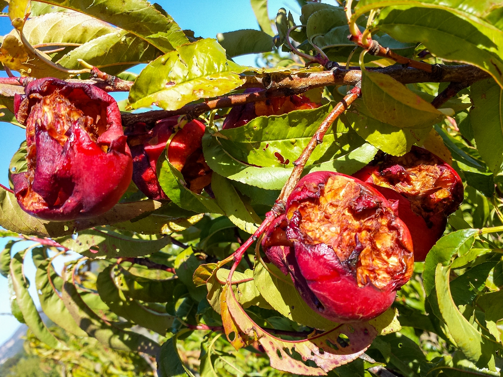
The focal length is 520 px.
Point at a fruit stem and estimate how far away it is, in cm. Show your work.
Location: (295, 176)
Endpoints: (227, 280), (358, 84)
Apparent size = √((358 − 227)² + (280 − 84)²) = 236 px
True size ≈ 9.6 cm
Distance = focal length × true size ÷ apparent size = 520 × 9.6 ÷ 236 = 21.2 cm
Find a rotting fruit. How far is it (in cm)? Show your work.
Location: (340, 247)
Endpoints: (295, 188), (389, 307)
Apparent size = √((389 − 295)² + (307 − 188)²) = 152 px
True size ≈ 5.9 cm
Distance = focal length × true size ÷ apparent size = 520 × 5.9 ÷ 152 = 20.2 cm
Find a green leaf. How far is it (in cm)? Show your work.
Location: (287, 138)
Endpoints: (221, 143), (360, 137)
Apparent size = √((360 − 221)² + (143 − 137)²) = 139 px
True size ≈ 6.6 cm
Distance = focal length × true size ÷ apparent size = 520 × 6.6 ÷ 139 = 24.7 cm
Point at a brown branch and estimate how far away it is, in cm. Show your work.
Location: (306, 84)
Endpoints: (122, 114), (484, 72)
Apparent size = √((484 − 122)² + (114 − 72)²) = 364 px
True size ≈ 16.8 cm
Distance = focal length × true size ÷ apparent size = 520 × 16.8 ÷ 364 = 24.0 cm
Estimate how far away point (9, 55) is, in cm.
23.5
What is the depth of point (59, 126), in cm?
21.9
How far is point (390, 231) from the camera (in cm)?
20.5
